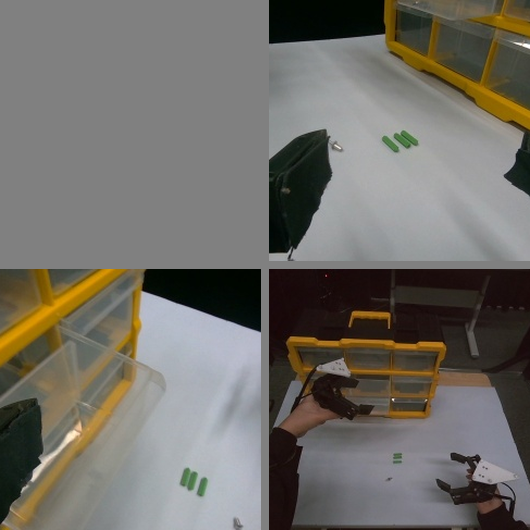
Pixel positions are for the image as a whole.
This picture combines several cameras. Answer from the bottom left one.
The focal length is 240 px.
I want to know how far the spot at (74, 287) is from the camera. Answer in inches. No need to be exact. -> Approximately 7 in
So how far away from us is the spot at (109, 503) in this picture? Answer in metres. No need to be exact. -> Approximately 0.29 m
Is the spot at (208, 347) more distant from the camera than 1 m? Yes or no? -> No
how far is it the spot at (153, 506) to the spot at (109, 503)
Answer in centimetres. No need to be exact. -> Approximately 6 cm
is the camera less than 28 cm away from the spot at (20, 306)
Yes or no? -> Yes
